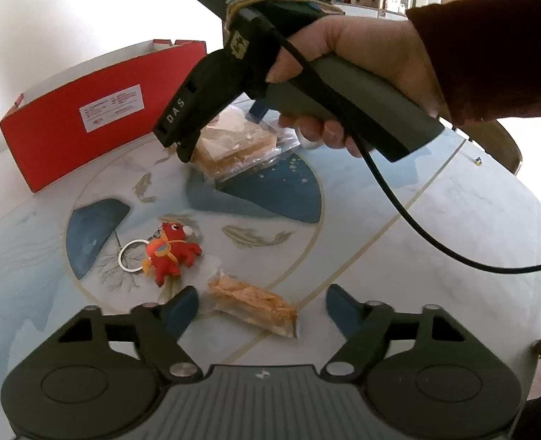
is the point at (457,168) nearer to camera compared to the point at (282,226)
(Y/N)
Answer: N
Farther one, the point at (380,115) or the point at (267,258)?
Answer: point at (267,258)
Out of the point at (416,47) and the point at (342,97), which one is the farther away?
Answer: point at (342,97)
